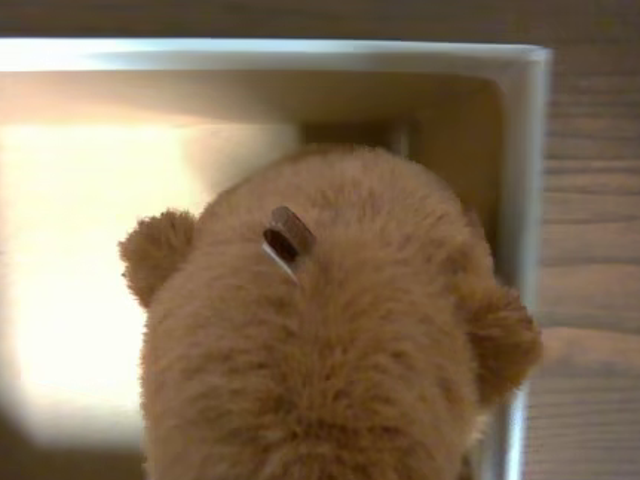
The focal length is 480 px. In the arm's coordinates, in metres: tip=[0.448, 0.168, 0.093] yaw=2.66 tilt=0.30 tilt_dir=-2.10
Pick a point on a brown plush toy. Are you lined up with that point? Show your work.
Brown plush toy: at (340, 339)
Spot straight below the gripper: (298, 319)
Error right in the image ≈ 0.007 m
Error up in the image ≈ 0.026 m, ignoring height (the point only appears below the landing spot because of the viewpoint)
Image right, in the arm's axes = (cos(yaw), sin(yaw)) = (cos(2.66), sin(2.66)) = (-0.886, 0.463)
Image up, in the arm's axes = (-sin(yaw), cos(yaw)) = (-0.463, -0.886)
Move = error right × image right + error up × image up = 0.007 × (-0.886, 0.463) + 0.026 × (-0.463, -0.886) = (-0.018, -0.020) m
New position = tip + move = (0.448, 0.168) + (-0.018, -0.020) = (0.430, 0.148) m
Distance to move = √((-0.018)² + (-0.020)²) = 0.027 m
Lined up (within 0.02 m)? 0.027 ≥ 0.02, so no
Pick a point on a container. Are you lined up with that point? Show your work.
Container: at (17, 141)
Spot straight below the gripper: (298, 319)
Error right in the image ≈ -0.109 m
Error up in the image ≈ 0.070 m
Image right, in the arm's axes = (cos(yaw), sin(yaw)) = (cos(2.66), sin(2.66)) = (-0.886, 0.463)
Image up, in the arm's axes = (-sin(yaw), cos(yaw)) = (-0.463, -0.886)
Move = error right × image right + error up × image up = -0.109 × (-0.886, 0.463) + 0.070 × (-0.463, -0.886) = (0.064, -0.112) m
New position = tip + move = (0.448, 0.168) + (0.064, -0.112) = (0.512, 0.056) m
Distance to move = √(0.064² + (-0.112)²) = 0.129 m
Lined up (within 0.02 m)? 0.129 ≥ 0.02, so no
